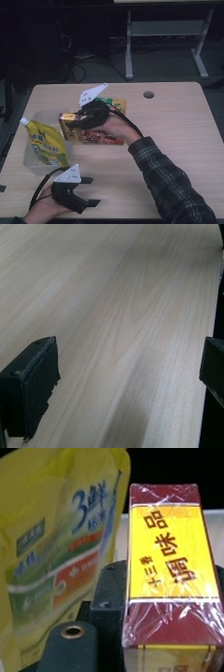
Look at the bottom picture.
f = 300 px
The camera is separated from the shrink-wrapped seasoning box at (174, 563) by 78 mm.
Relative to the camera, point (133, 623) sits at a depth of 67 mm.
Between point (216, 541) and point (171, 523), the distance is 227 mm.
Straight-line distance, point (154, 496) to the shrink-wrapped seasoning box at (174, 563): 28 mm.
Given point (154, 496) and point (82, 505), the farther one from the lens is point (82, 505).
